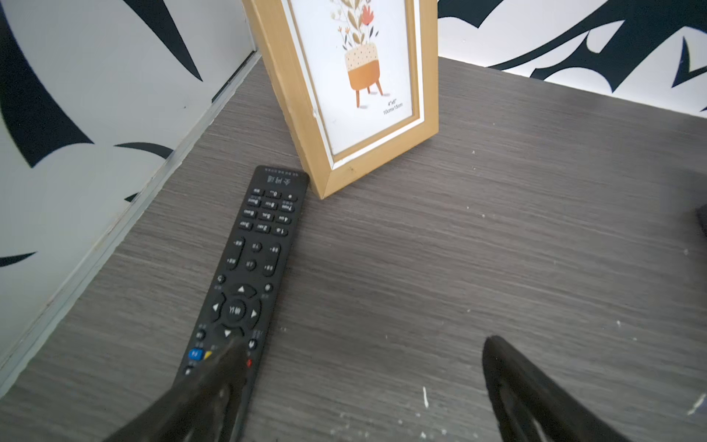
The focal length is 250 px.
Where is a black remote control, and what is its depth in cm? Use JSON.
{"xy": [239, 302], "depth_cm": 16.0}
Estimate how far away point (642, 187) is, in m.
0.260
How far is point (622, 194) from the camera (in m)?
0.253
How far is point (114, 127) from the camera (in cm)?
24.5
